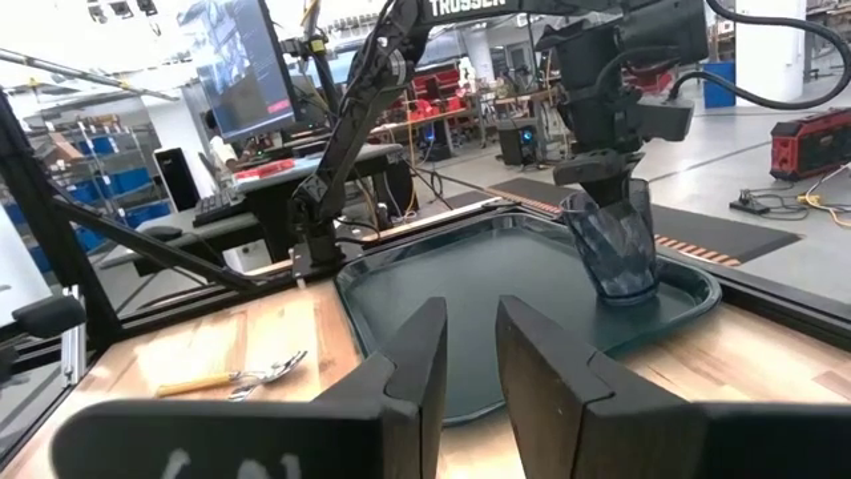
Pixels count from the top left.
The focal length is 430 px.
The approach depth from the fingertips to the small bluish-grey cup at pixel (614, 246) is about 31.5 cm.
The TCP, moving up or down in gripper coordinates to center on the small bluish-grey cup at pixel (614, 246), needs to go 10.4 cm down.
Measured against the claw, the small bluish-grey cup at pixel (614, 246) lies right.
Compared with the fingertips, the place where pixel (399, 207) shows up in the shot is higher.
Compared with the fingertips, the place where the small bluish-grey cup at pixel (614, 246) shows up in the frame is higher.
